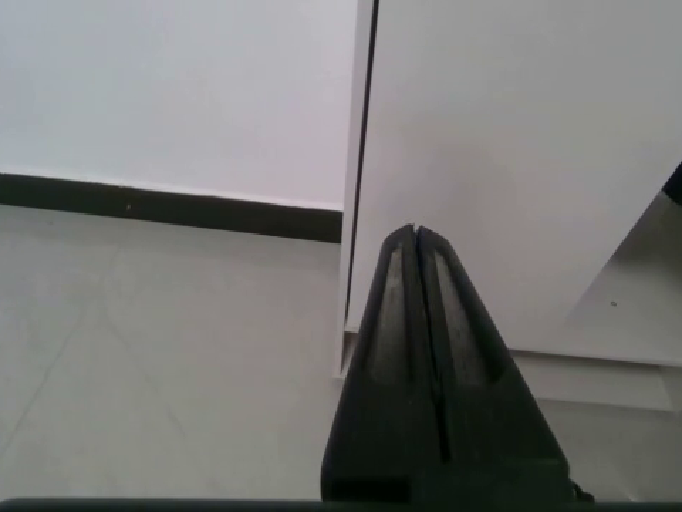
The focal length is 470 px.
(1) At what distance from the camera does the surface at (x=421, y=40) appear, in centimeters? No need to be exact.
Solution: about 24 cm
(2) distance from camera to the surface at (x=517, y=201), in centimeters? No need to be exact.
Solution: about 30 cm
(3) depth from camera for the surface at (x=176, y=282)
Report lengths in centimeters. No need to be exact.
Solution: about 60 cm
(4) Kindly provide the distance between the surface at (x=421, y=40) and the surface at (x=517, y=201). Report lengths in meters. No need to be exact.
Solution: about 0.13 m
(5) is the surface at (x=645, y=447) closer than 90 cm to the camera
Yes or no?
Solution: yes
